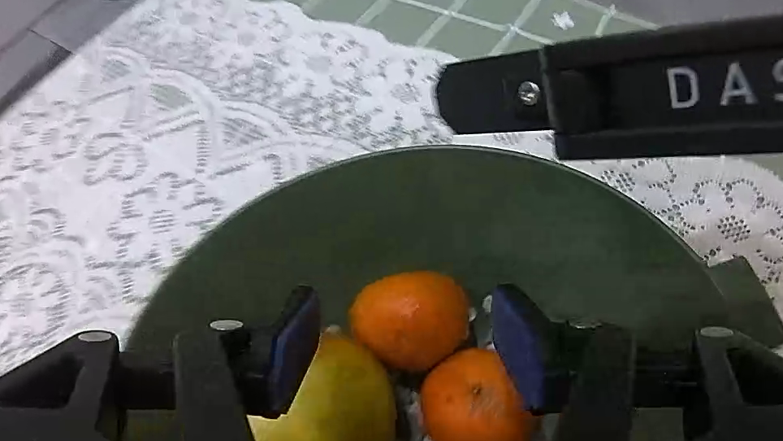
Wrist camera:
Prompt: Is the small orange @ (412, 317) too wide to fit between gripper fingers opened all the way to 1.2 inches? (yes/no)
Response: yes

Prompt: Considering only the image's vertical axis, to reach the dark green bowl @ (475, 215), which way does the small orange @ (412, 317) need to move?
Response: up

